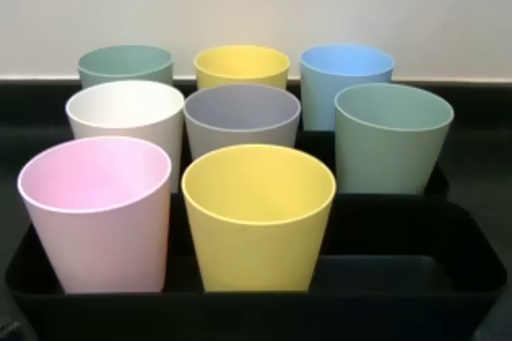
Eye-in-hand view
Input: Could you tell me the width of the yellow cup located at (259, 189)?
Output: 6.6 cm.
